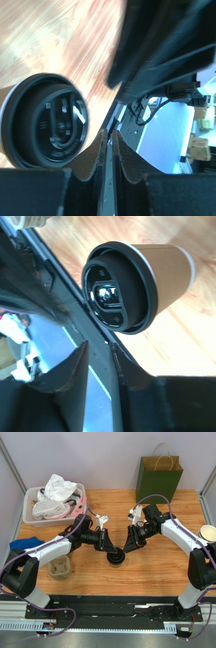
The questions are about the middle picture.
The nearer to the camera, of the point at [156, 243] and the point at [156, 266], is the point at [156, 266].
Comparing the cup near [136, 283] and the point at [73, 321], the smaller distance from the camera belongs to the cup near [136, 283].
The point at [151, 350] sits 31.2 cm from the camera.
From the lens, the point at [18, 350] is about 116.3 cm away.
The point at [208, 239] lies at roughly 19.6 cm from the camera.
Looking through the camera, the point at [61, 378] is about 7.8 cm away.
